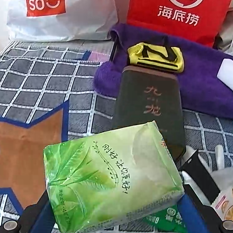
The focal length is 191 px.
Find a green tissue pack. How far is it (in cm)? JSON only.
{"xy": [112, 176], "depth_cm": 10.0}
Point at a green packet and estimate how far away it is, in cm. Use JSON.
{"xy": [169, 220], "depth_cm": 19.1}
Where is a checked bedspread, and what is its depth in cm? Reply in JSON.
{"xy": [23, 83], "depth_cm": 28.6}
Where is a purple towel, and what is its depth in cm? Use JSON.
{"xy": [200, 74], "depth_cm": 36.9}
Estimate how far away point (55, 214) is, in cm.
9.1
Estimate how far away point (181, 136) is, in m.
0.189
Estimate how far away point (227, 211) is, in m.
0.175
